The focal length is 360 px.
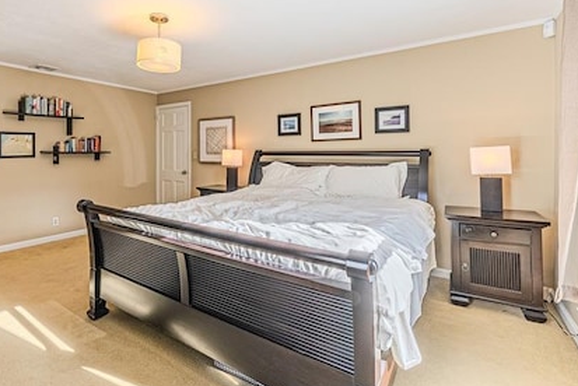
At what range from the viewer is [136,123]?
557 cm

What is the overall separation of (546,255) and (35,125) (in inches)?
224

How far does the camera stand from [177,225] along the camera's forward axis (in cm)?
196

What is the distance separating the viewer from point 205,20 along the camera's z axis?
283cm

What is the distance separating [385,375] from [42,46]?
404cm

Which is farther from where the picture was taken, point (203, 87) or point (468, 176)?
point (203, 87)

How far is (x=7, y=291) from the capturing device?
2.91 m

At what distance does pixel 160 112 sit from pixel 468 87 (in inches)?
178

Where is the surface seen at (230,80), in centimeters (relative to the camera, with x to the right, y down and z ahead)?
(-90, -169, 514)

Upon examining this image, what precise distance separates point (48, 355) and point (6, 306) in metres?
0.94

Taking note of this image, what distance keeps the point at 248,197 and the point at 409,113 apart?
1928 mm

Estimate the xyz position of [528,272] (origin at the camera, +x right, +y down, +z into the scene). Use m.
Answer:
(1.71, 0.55, 3.07)

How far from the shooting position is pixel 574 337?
9.12ft

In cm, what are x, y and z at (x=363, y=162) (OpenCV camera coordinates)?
(79, -36, 426)

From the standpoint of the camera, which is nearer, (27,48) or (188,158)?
(27,48)

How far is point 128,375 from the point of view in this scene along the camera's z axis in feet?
6.59

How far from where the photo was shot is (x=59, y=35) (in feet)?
9.74

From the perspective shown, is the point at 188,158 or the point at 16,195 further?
the point at 188,158

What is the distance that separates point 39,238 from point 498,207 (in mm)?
5159

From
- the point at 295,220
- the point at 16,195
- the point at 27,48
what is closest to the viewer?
the point at 295,220

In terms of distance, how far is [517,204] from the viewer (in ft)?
11.9

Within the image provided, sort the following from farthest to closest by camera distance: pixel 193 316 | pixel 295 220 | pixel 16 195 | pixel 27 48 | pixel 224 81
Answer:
pixel 224 81 > pixel 16 195 > pixel 27 48 > pixel 295 220 > pixel 193 316

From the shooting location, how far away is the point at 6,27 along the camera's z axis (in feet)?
8.86
